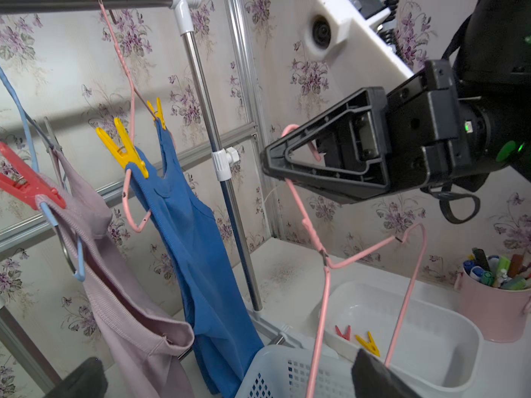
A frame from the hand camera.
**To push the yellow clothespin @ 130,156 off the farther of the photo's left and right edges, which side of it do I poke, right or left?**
left

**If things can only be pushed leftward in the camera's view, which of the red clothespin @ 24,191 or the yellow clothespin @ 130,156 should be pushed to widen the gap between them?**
the red clothespin

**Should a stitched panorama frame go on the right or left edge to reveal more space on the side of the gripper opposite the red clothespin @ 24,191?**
right

